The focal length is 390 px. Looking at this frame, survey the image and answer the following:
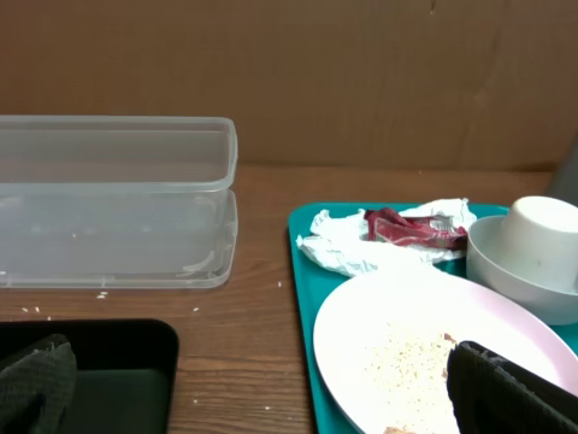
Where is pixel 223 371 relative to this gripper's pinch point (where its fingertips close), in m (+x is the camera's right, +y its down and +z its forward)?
(-0.040, 0.077, 0.183)

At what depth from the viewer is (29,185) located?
290 mm

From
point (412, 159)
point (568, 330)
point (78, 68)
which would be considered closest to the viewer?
point (568, 330)

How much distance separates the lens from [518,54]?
22.09 inches

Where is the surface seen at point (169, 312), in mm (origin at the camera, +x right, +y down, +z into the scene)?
(-102, 81, 325)

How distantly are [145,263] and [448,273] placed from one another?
0.950ft

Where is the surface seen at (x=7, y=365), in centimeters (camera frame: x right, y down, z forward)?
(-5.3, 2.8, 7.0)

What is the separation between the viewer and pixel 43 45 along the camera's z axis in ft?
1.67

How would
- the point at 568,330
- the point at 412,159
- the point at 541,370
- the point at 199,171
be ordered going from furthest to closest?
the point at 412,159 > the point at 199,171 > the point at 568,330 > the point at 541,370

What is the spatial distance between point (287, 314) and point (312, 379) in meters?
0.07

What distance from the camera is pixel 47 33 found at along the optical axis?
0.50 meters

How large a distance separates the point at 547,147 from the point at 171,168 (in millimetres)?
578

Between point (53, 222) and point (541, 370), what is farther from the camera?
point (53, 222)

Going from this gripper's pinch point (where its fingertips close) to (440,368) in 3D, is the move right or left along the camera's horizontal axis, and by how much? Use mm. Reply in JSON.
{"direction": "right", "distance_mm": 114}

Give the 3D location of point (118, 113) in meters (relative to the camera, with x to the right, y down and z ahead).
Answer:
(-0.254, -0.153, 0.567)

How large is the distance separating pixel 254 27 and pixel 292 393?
449 mm

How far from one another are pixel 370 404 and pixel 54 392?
0.22m

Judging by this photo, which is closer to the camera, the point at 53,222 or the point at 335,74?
the point at 53,222

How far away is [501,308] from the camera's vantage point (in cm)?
32.9

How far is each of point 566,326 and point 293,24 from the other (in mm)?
449

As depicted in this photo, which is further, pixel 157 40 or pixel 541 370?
pixel 157 40

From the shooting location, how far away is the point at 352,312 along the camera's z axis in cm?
31.7

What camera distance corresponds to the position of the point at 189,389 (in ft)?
0.86

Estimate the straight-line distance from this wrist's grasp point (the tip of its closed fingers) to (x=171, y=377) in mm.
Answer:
199

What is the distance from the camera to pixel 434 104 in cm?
58.7

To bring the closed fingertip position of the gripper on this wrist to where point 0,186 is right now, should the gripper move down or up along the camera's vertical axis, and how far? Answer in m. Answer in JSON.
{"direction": "up", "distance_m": 0.058}

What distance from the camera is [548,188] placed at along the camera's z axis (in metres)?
0.56
